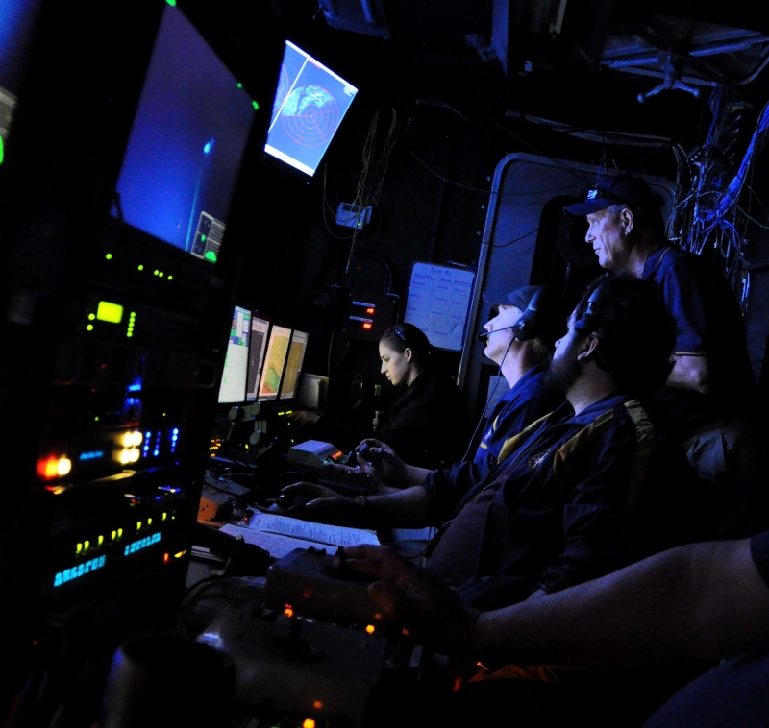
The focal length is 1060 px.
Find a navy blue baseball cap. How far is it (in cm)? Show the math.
Pixel: (615, 195)
Endpoints: (563, 208), (651, 188)
Size in the image = √((651 − 563)² + (208 − 188)²) = 90 px
True size ≈ 25.6 cm
Depth = focal length × true size ÷ size in the image = 1060 × 25.6 ÷ 90 = 301.5 cm
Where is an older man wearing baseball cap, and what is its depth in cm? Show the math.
Pixel: (700, 327)
Endpoints: (616, 177), (749, 476)
Size in the image = √((749 − 616)² + (476 − 177)²) = 327 px
True size ≈ 83.1 cm
Depth = focal length × true size ÷ size in the image = 1060 × 83.1 ÷ 327 = 269.4 cm
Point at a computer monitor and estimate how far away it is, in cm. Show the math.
Pixel: (306, 109)
Endpoints: (298, 169), (313, 59)
Size in the image = √((313 − 298)² + (169 − 59)²) = 111 px
True size ≈ 40.7 cm
Depth = focal length × true size ÷ size in the image = 1060 × 40.7 ÷ 111 = 388.7 cm
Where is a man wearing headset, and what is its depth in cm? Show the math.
Pixel: (549, 468)
Endpoints: (431, 571), (673, 341)
Size in the image = √((673 − 431)² + (571 − 341)²) = 334 px
True size ≈ 69.0 cm
Depth = focal length × true size ÷ size in the image = 1060 × 69.0 ÷ 334 = 219.0 cm
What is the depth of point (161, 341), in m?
1.722
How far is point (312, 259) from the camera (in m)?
4.430
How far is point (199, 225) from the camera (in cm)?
179.6
